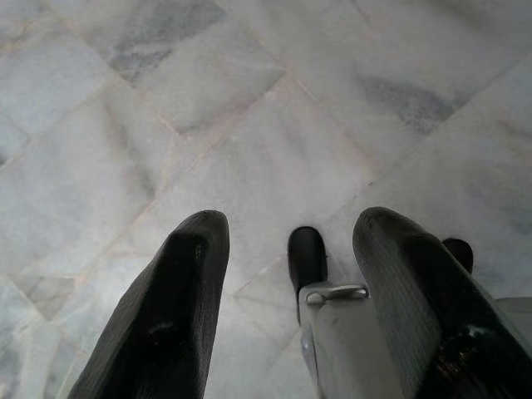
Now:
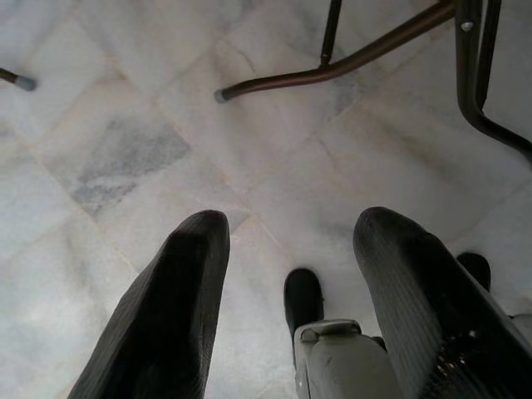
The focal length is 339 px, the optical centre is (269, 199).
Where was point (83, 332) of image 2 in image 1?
[125, 192]
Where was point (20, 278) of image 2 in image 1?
[62, 143]
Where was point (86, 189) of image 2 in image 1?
[123, 57]
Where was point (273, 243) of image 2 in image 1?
[308, 98]
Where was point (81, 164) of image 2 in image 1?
[117, 33]
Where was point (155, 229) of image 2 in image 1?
[192, 90]
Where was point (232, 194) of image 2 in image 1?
[266, 54]
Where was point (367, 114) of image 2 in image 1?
out of view
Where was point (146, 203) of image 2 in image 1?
[183, 66]
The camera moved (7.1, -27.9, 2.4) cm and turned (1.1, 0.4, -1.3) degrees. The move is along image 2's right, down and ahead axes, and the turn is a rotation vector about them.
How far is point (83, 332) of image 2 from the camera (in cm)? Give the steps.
In image 1: (125, 192)
Lens distortion: small
With the camera's turn undone = (125, 192) rotated by (-1.1, -0.4, 1.3) degrees = (122, 195)
Disparity in y = 195 - 332 = -137 px
Pixels from centre = 195 - 199 = -4 px
Depth = (focal length * move down - pixels from centre * move ahead) / disparity = (339 * (-27.9) - (-4) * 2.4) / (-137) = (-9458.1 - (-9.6)) / (-137) = -9448.5 / (-137) = 69.0 cm
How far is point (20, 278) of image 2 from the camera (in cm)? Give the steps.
In image 1: (62, 143)
Lens distortion: small
With the camera's turn undone = (62, 143) rotated by (-1.1, -0.4, 1.3) degrees = (61, 145)
Disparity in y = 145 - 278 = -133 px
Pixels from centre = 145 - 199 = -54 px
Depth = (focal length * move down - pixels from centre * move ahead) / disparity = (339 * (-27.9) - (-54) * 2.4) / (-133) = (-9458.1 - (-129.6)) / (-133) = -9328.5 / (-133) = 70.1 cm
